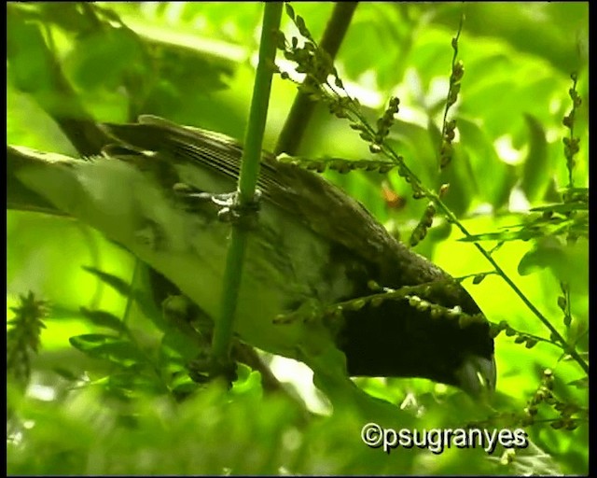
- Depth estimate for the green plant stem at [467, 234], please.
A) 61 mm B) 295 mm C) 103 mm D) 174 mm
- B
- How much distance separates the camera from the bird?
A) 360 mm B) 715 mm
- A
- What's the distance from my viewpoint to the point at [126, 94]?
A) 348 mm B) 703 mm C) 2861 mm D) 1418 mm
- A
